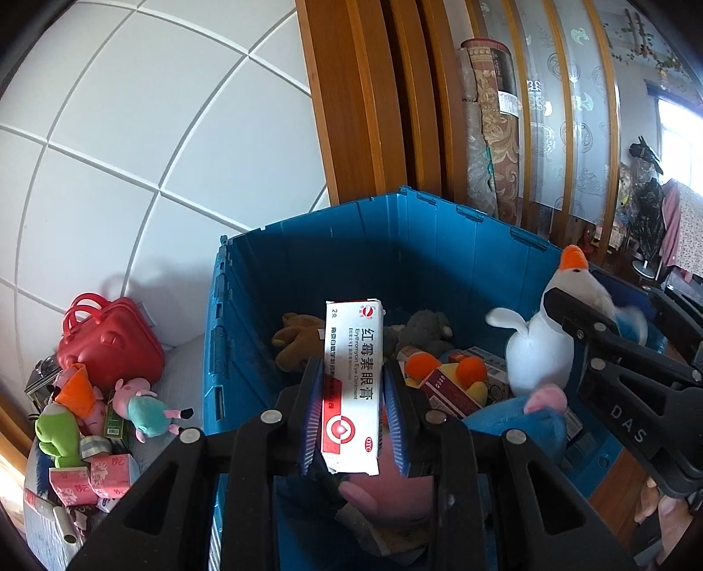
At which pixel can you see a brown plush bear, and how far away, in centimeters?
(298, 340), 39.7 centimeters

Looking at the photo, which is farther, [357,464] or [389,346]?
[389,346]

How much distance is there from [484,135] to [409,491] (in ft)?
3.498

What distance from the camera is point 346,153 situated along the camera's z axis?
23.88 inches

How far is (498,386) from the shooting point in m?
0.304

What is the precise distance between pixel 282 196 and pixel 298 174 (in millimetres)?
76

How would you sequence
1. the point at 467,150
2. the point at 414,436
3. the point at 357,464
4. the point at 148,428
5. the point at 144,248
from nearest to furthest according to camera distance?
the point at 414,436 < the point at 357,464 < the point at 148,428 < the point at 144,248 < the point at 467,150

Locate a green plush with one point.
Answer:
[57, 434]

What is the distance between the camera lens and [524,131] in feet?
2.644

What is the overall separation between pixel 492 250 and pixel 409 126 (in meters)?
0.502

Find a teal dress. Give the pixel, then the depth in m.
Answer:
(146, 406), 0.410 m

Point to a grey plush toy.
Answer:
(424, 327)

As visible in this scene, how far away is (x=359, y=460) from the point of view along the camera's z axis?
0.322 feet

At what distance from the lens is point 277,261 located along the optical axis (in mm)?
522

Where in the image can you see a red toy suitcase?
(105, 346)

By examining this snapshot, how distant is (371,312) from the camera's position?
0.393 feet

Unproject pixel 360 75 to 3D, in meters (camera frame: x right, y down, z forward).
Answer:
(0.026, -0.557, 0.511)

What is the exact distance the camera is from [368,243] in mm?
575

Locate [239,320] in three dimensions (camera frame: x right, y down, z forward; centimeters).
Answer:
(-13.1, 2.8, 29.9)

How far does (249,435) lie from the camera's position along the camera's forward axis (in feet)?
0.220

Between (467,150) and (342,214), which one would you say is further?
(467,150)

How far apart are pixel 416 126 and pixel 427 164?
0.391 feet

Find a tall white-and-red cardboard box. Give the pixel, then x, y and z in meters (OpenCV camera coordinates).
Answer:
(351, 387), at (0.000, 0.038, 0.109)
